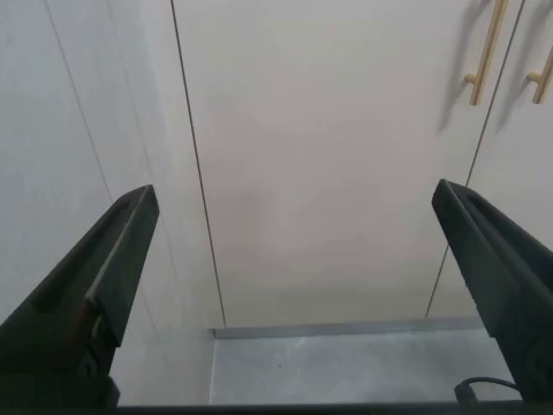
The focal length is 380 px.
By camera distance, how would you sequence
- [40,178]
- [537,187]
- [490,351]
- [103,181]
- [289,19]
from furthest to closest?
[490,351] > [537,187] > [289,19] > [103,181] > [40,178]

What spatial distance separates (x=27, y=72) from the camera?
0.675 feet

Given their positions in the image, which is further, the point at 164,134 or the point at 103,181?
the point at 164,134

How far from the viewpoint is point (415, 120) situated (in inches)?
18.79

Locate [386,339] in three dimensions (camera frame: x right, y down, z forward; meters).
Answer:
(0.242, 0.291, 0.828)

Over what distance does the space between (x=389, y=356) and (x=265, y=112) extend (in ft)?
1.990

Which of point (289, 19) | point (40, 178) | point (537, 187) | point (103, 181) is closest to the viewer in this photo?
point (40, 178)

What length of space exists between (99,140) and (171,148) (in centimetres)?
18.2

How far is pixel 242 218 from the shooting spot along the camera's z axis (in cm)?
55.0

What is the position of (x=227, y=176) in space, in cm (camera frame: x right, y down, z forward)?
(-6.6, -4.1, 50.2)

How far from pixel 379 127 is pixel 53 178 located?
1.233 feet

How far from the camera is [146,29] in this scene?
382 mm

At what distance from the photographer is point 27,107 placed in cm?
20.6

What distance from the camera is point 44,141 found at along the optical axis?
0.725 ft

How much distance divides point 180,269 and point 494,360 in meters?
0.701

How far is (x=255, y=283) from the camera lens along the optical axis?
64.9cm

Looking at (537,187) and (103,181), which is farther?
(537,187)

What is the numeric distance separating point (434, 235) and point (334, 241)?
165 millimetres

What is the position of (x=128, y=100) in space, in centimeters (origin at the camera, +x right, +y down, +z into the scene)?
(-13.5, -9.7, 34.0)

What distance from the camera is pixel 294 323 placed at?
73.0cm

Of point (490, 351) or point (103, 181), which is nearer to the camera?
point (103, 181)

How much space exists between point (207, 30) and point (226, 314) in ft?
1.618

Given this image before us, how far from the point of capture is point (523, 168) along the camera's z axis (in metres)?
0.543
